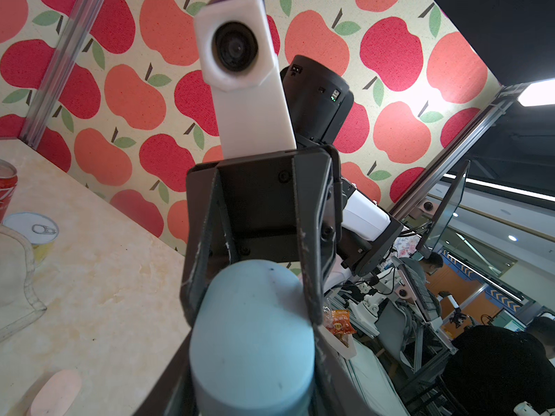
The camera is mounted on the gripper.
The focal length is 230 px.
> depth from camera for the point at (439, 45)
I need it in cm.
~67.4 cm
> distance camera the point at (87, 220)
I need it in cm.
~53.6 cm
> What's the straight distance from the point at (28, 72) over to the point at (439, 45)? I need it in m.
~1.095 m
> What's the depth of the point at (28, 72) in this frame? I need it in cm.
~53.2 cm
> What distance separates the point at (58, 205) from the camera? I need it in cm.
~50.7 cm
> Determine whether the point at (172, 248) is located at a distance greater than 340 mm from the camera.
yes
